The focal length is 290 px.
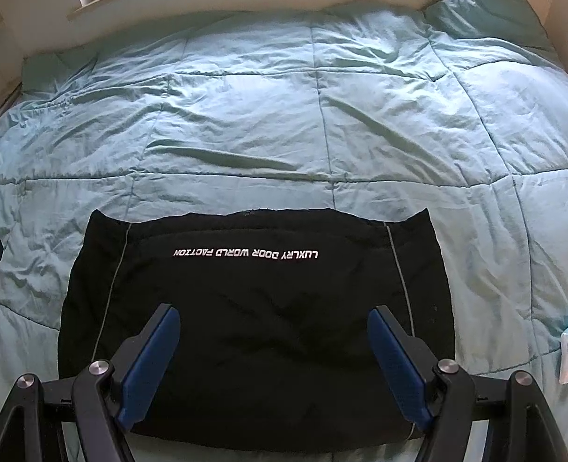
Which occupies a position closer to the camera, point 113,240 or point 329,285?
point 329,285

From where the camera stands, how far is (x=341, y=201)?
468mm

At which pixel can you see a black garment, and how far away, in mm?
(258, 323), 308 mm

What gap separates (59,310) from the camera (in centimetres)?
37.3

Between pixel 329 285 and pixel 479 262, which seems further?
pixel 479 262

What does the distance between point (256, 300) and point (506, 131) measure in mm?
564

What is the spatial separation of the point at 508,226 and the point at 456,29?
2.053 feet

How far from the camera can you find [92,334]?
308mm

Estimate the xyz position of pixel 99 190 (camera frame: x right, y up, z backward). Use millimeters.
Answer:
(-364, 82, -488)

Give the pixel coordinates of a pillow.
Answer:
(488, 10)

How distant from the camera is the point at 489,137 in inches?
17.83

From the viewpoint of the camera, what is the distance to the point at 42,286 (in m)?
0.390

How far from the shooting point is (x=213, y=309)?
1.032ft

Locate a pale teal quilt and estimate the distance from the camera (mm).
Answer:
(324, 117), 549 mm

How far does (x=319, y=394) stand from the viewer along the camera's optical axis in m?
0.295

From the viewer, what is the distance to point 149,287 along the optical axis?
1.098ft

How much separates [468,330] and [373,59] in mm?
639

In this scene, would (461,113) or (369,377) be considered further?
(461,113)

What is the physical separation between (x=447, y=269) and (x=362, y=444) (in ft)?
0.895

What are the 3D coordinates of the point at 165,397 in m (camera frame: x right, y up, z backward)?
(-0.145, -0.207, -0.296)
